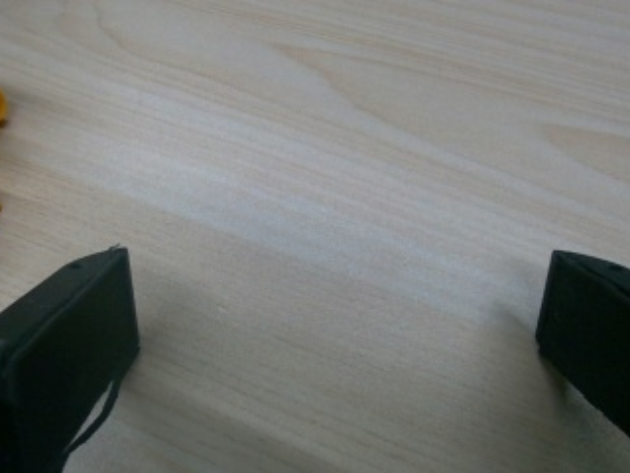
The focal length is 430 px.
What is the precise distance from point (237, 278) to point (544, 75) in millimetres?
117

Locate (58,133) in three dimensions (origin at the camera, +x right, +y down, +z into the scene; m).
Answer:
(-0.076, -0.031, 0.123)

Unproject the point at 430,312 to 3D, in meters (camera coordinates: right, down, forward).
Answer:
(0.027, 0.018, 0.102)

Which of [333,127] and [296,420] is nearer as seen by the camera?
[296,420]

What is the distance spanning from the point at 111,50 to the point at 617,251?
16.2 centimetres

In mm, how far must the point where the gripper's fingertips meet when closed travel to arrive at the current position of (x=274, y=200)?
22

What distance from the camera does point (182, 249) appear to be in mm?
107

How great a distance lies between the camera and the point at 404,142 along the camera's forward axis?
0.125 m

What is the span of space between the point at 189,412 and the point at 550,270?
0.077 metres

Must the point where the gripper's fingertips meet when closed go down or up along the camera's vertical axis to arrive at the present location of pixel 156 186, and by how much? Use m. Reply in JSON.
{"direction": "up", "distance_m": 0.020}

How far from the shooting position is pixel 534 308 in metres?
0.103

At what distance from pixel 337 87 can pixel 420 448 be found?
4.03 inches

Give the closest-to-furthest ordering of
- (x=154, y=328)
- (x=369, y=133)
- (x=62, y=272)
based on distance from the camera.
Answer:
(x=62, y=272) → (x=154, y=328) → (x=369, y=133)

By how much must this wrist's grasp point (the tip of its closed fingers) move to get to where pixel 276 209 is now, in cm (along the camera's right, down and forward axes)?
(-1.5, -1.3, 0.1)

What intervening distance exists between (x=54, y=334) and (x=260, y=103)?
0.304ft

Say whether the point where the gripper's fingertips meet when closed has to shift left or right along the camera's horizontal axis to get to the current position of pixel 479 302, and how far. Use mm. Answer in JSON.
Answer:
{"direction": "right", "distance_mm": 35}

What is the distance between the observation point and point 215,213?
112 millimetres

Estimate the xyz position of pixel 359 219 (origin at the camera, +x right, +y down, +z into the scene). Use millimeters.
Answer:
(11, -4, 113)

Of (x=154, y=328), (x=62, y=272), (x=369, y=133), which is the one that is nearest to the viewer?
(x=62, y=272)

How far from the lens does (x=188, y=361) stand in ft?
0.309

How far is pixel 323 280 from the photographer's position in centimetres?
10.4

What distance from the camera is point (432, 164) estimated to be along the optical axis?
122 mm

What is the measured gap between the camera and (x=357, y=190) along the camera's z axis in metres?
0.117

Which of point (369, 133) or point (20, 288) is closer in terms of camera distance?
point (20, 288)

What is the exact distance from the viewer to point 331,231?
0.111m

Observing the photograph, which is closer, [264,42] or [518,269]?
[518,269]

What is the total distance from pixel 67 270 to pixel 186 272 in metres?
0.035
